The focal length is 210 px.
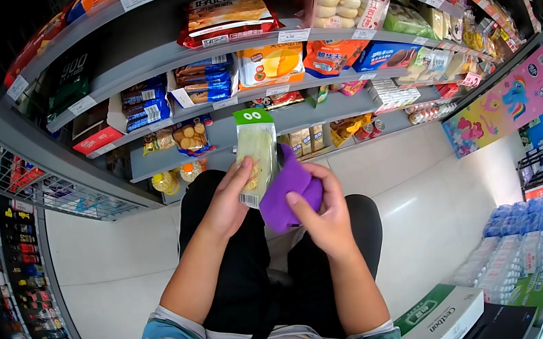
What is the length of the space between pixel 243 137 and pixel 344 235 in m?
0.212

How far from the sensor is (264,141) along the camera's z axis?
303 mm

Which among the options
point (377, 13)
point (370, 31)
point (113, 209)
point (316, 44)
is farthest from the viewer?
point (113, 209)

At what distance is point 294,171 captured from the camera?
282 mm

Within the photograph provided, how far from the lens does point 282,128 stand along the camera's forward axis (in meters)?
0.638

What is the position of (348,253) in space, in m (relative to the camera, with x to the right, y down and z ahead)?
(0.113, 0.127, 0.281)

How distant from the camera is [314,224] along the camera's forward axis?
0.269 metres

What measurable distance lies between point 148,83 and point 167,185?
1.478 ft

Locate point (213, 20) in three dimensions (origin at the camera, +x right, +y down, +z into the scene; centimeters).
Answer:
(-8.5, -20.9, 23.4)

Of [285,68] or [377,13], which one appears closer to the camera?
[377,13]

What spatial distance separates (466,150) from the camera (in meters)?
1.073

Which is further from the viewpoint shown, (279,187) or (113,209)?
(113,209)

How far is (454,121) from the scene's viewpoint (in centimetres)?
110.5

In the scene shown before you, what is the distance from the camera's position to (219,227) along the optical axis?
0.300 m

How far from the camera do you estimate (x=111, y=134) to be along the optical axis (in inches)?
13.31

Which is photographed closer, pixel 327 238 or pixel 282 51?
pixel 327 238

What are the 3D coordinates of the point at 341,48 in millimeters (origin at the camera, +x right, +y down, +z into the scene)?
(137, -244, 353)

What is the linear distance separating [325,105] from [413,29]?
0.411 m

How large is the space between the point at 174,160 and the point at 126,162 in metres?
0.251

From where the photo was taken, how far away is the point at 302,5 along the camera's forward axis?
0.285 m

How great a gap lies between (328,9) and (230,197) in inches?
12.81

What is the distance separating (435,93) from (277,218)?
3.835 feet

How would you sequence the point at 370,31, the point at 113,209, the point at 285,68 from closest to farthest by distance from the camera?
the point at 370,31 < the point at 285,68 < the point at 113,209
